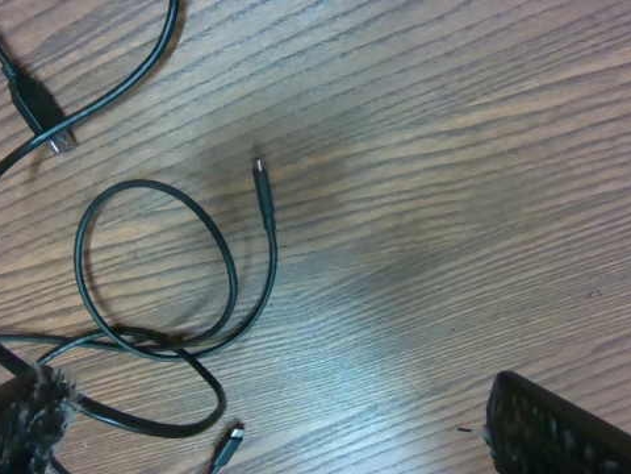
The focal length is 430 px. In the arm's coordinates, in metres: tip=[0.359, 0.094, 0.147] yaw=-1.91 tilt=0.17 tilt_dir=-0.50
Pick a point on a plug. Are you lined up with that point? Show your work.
Plug: at (33, 100)
Where the gripper would land: (277, 226)
Gap right in the picture ≈ -0.127 m
Gap up in the picture ≈ 0.068 m
Picture right, in the arm's axes = (cos(yaw), sin(yaw)) = (cos(-1.91), sin(-1.91)) = (-0.333, -0.943)
Picture up, in the arm's axes = (-sin(yaw), cos(yaw)) = (0.943, -0.333)
Move = gap right × picture right + gap up × picture up = -0.127 × (-0.333, -0.943) + 0.068 × (0.943, -0.333) = (0.106, 0.097) m
New position = tip + move = (0.359, 0.094) + (0.106, 0.097) = (0.465, 0.191) m
Length of the move = √(0.106² + 0.097²) = 0.144 m
Lined up (within 0.02 m)? 0.144 ≥ 0.02, so no
